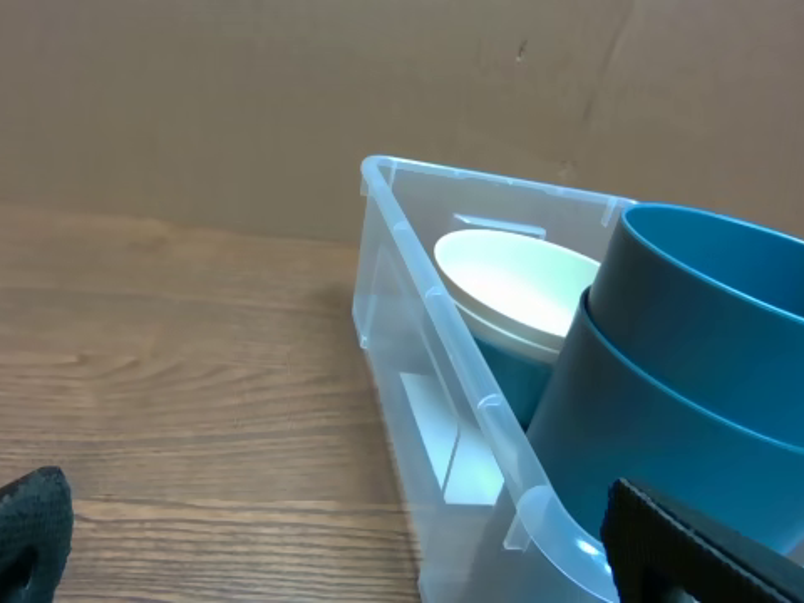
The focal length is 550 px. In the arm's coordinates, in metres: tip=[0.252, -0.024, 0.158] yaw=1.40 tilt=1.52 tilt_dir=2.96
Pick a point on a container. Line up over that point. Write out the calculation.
Container: pixel (424, 342)
Where the gripper would land: below the image
Gap right in the image ≈ 0.060 m
Gap up in the image ≈ 0.178 m
Image right, in the arm's axes = (cos(yaw), sin(yaw)) = (cos(1.40), sin(1.40)) = (0.170, 0.985)
Image up, in the arm's axes = (-sin(yaw), cos(yaw)) = (-0.985, 0.170)
Move = gap right * image right + gap up * image up = 0.060 * (0.170, 0.985) + 0.178 * (-0.985, 0.170) = (-0.165, 0.089) m
Goal = tip + move = (0.252, -0.024) + (-0.165, 0.089) = (0.087, 0.065) m
Distance to move = sqrt((-0.165)^2 + 0.089^2) = 0.187 m
Lined up to begin with (within 0.02 m)? 0.187 >= 0.02, so no
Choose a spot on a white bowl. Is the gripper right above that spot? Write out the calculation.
White bowl: pixel (516, 285)
Where the gripper would land: below the image
Gap right in the image ≈ 0.143 m
Gap up in the image ≈ 0.282 m
Image right, in the arm's axes = (cos(yaw), sin(yaw)) = (cos(1.40), sin(1.40)) = (0.170, 0.985)
Image up, in the arm's axes = (-sin(yaw), cos(yaw)) = (-0.985, 0.170)
Move = gap right * image right + gap up * image up = 0.143 * (0.170, 0.985) + 0.282 * (-0.985, 0.170) = (-0.253, 0.189) m
Goal = tip + move = (0.252, -0.024) + (-0.253, 0.189) = (-0.001, 0.165) m
Distance to move = sqrt((-0.253)^2 + 0.189^2) = 0.316 m
Lined up (within 0.02 m)? 0.316 >= 0.02, so no
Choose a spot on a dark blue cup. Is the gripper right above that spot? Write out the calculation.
Dark blue cup: pixel (709, 377)
Where the gripper would land: below the image
Gap right in the image ≈ 0.097 m
Gap up in the image ≈ 0.047 m
Image right, in the arm's axes = (cos(yaw), sin(yaw)) = (cos(1.40), sin(1.40)) = (0.170, 0.985)
Image up, in the arm's axes = (-sin(yaw), cos(yaw)) = (-0.985, 0.170)
Move = gap right * image right + gap up * image up = 0.097 * (0.170, 0.985) + 0.047 * (-0.985, 0.170) = (-0.030, 0.104) m
Goal = tip + move = (0.252, -0.024) + (-0.030, 0.104) = (0.222, 0.080) m
Distance to move = sqrt((-0.030)^2 + 0.104^2) = 0.108 m
Lined up (within 0.02 m)? 0.108 >= 0.02, so no
